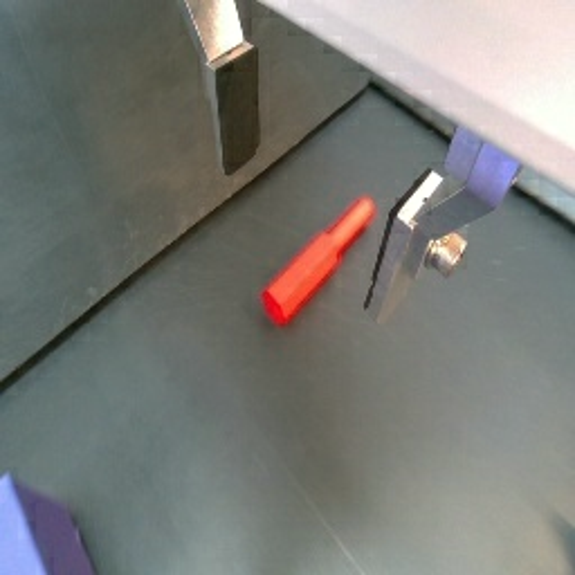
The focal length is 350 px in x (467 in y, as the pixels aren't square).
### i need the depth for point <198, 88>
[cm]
25.5 cm

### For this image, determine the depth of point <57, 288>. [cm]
21.6 cm

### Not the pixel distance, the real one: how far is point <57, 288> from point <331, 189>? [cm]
20.5 cm

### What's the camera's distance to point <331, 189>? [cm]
29.1 cm

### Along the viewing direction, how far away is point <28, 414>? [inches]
8.0 in

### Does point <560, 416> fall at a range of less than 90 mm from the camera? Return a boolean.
False

